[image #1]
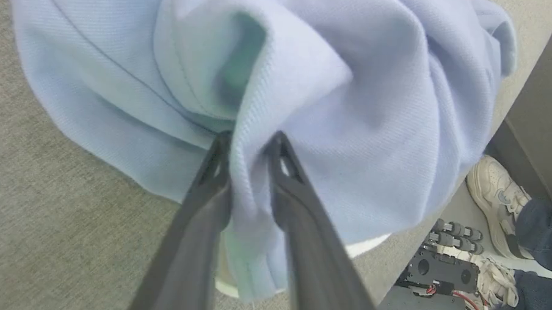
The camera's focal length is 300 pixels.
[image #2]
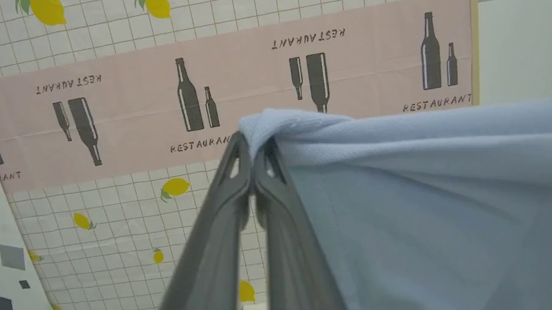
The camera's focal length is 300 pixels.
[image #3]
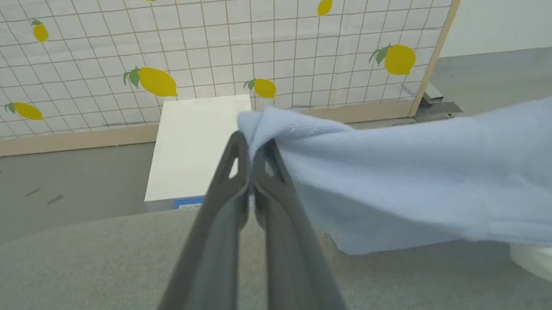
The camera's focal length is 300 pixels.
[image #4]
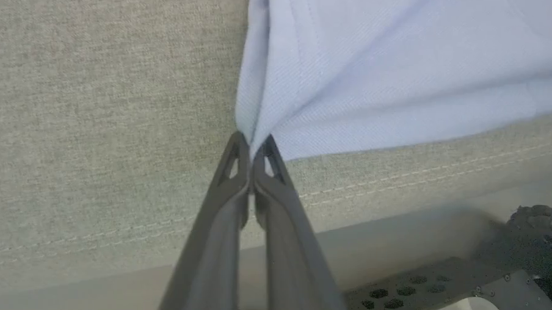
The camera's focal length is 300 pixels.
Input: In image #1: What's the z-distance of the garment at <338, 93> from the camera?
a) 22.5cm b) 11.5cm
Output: b
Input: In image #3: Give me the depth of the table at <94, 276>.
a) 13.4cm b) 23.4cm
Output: b
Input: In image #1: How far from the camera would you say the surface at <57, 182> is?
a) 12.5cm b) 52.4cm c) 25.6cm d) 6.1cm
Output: a
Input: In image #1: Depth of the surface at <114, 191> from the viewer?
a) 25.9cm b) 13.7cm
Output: b
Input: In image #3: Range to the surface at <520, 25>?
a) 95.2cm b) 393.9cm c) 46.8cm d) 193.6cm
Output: a
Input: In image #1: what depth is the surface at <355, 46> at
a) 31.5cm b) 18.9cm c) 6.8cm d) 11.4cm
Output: d
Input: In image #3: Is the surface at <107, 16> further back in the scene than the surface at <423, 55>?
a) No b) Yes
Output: a
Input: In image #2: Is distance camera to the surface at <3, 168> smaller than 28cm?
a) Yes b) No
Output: b
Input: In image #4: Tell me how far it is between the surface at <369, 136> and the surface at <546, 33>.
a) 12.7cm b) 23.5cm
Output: a
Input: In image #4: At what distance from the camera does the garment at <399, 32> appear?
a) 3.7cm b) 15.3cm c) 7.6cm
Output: b
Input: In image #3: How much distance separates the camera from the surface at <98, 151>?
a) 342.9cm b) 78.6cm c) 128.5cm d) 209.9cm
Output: b
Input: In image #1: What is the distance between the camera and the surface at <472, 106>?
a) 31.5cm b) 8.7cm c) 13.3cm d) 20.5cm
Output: c
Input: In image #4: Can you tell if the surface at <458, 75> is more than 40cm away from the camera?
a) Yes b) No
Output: b
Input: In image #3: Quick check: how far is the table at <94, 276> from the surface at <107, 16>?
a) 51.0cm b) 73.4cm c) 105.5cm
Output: a
